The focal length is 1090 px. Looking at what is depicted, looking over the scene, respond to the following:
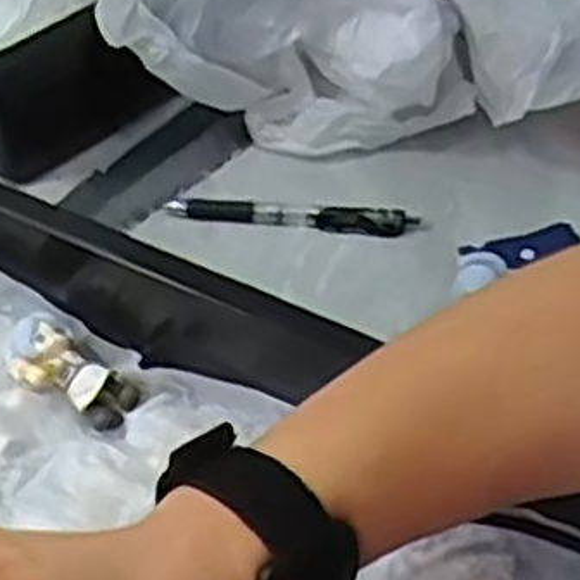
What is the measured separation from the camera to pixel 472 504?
1.084 feet

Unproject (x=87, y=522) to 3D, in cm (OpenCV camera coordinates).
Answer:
(-8.0, 9.2, 42.3)

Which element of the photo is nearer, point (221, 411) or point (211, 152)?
point (221, 411)

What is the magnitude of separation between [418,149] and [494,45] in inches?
2.92

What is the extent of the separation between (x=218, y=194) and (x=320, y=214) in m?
0.059

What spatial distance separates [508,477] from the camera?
0.333m

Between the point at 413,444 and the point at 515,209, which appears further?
the point at 515,209

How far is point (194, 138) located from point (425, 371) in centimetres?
34.2

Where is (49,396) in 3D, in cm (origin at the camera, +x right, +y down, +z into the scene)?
(-10.7, 4.7, 47.6)

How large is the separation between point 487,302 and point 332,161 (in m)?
0.280

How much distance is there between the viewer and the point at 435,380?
327mm

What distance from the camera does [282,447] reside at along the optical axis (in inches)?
12.72

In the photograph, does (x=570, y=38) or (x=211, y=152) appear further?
(x=211, y=152)

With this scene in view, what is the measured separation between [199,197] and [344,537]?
0.328 metres

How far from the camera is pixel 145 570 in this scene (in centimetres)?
27.4

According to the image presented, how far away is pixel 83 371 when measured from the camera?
0.465 m

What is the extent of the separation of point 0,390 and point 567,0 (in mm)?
337

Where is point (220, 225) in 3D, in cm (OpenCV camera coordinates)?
(-3.8, -3.5, 59.5)

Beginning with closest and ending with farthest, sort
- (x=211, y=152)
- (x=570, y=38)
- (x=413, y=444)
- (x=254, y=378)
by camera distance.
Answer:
(x=413, y=444)
(x=254, y=378)
(x=570, y=38)
(x=211, y=152)

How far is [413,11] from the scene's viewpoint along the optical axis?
0.566 m

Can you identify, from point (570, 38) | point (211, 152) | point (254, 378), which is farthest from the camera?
point (211, 152)

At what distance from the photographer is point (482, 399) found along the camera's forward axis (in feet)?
1.070

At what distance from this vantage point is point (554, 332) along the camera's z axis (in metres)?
0.336
